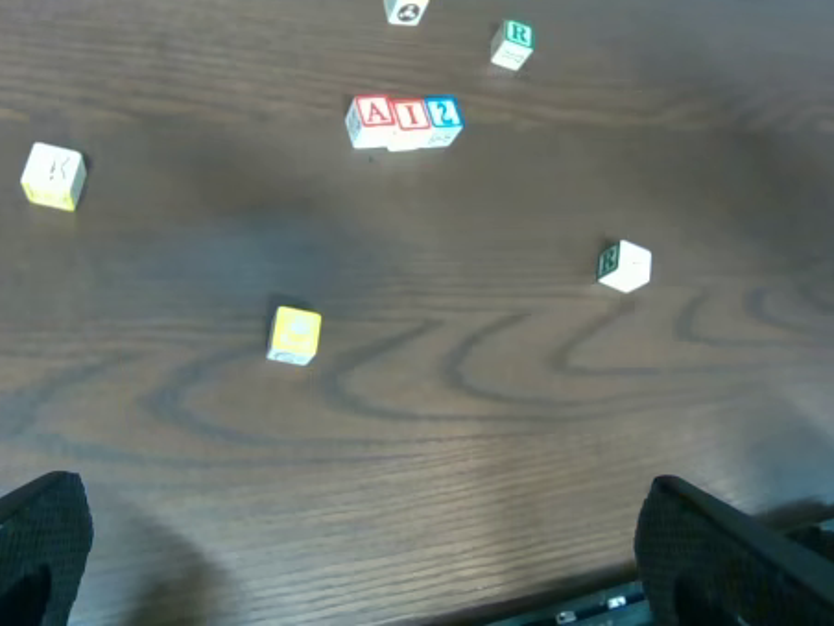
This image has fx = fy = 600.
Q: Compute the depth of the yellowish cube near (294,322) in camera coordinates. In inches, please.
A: 15.8 in
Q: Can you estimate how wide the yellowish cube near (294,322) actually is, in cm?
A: 3.0 cm
